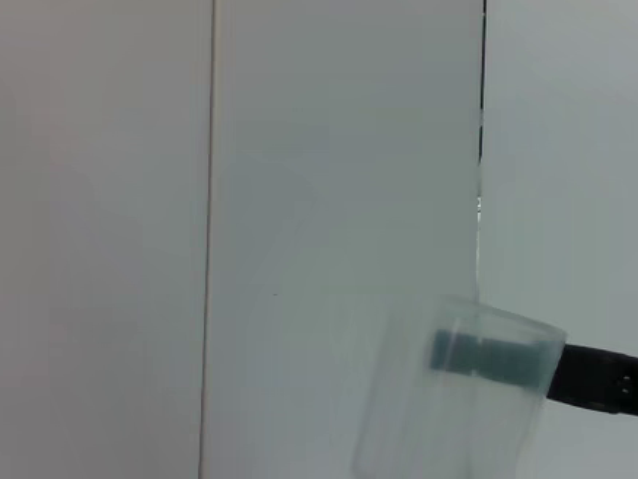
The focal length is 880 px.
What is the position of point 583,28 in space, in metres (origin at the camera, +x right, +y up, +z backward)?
(0.265, 0.212, -0.905)

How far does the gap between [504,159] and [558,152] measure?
6.0 centimetres

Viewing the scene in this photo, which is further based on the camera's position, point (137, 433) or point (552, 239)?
point (552, 239)

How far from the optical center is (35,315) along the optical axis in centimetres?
54.0

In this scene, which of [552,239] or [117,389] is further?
[552,239]

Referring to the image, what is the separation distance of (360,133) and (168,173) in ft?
0.768

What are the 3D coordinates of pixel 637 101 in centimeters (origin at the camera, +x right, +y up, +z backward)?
(30.4, 13.2, -86.1)

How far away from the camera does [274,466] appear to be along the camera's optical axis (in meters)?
0.702

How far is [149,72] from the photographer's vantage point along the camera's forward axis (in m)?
0.615

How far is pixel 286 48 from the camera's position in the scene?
729 mm

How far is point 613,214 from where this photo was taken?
865mm

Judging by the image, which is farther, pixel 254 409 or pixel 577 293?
pixel 577 293

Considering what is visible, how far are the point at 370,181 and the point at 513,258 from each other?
0.210 metres

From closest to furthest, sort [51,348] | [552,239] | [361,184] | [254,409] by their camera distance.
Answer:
[51,348] → [254,409] → [361,184] → [552,239]

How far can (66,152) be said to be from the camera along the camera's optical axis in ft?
1.835

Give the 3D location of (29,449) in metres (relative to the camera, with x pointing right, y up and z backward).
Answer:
(-0.175, -0.127, -0.536)

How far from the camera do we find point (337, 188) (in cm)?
77.4

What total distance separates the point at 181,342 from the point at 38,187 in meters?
0.154

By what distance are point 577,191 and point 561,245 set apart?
56 mm

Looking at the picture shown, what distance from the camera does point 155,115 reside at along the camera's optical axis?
61.7 cm

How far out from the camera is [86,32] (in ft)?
1.887

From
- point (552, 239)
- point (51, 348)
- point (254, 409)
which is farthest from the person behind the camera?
point (552, 239)

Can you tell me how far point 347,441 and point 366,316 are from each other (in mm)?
113
